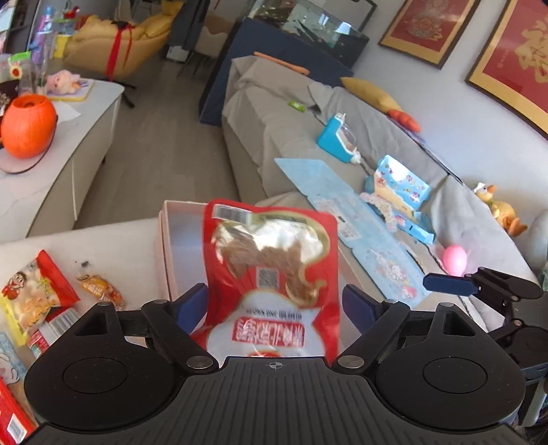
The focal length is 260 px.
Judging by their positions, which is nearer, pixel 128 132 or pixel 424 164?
pixel 424 164

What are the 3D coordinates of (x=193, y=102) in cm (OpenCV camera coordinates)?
(-75.3, -114.3, 209.2)

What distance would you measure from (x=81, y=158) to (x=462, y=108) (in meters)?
1.723

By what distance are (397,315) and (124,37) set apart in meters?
1.821

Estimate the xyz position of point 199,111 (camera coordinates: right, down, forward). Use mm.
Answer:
(-634, -959, 1936)

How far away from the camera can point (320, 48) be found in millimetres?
1701

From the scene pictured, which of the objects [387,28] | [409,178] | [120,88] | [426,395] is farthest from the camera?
[387,28]

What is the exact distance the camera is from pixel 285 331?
4.97 inches

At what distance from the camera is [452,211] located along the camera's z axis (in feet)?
2.854

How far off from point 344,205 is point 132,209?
831 mm

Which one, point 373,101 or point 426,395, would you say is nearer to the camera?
point 426,395

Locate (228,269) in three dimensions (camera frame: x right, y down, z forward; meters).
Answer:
(-0.026, 0.024, 0.142)

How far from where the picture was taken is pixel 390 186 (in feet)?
3.393

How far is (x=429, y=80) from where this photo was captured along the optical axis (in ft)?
4.006

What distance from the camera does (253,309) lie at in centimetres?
13.1

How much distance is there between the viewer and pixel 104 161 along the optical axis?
104.0 cm

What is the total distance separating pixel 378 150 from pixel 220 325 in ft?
4.493

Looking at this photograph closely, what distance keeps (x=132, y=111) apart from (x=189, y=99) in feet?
2.496

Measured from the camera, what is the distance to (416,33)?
1.233 metres

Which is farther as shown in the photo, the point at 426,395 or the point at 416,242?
the point at 416,242

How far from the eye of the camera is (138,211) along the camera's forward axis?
0.967 m

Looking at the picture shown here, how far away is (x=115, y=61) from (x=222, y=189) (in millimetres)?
1145

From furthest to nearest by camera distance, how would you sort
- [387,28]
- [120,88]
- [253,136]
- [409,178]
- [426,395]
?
[387,28] → [253,136] → [409,178] → [120,88] → [426,395]
